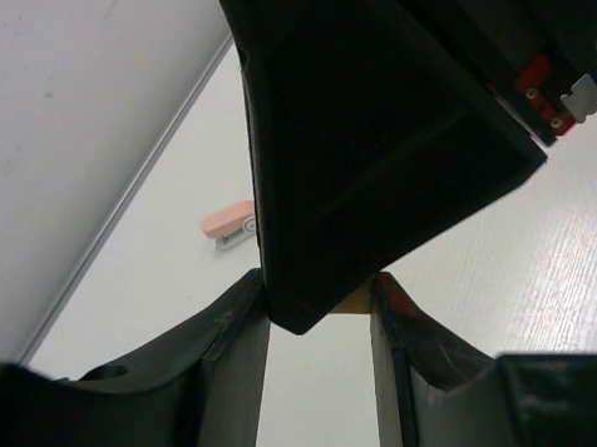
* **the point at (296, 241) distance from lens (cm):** 12
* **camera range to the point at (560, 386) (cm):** 3
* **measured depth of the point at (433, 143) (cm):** 10
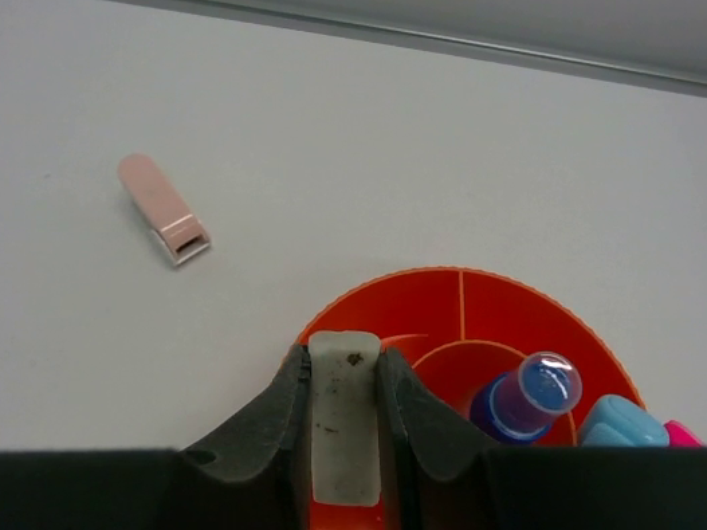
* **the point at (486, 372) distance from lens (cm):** 19
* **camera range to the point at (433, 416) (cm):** 9
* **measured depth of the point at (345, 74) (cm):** 42
